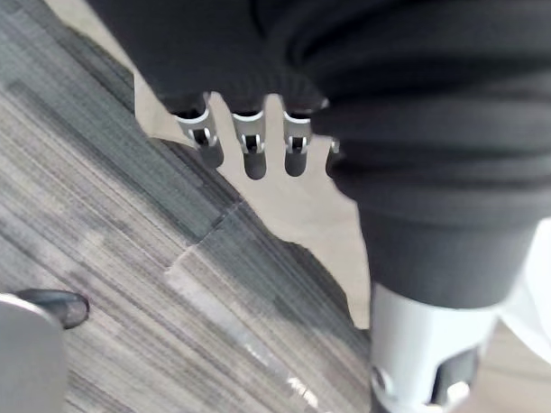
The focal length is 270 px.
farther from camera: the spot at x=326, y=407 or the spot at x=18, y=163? the spot at x=326, y=407
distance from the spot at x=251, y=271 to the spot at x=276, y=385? 27.2 centimeters
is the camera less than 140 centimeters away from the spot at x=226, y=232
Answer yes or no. yes
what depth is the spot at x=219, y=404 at 56.6 centimeters
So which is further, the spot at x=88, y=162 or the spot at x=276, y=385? the spot at x=276, y=385
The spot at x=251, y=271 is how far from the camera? 62.2 centimeters
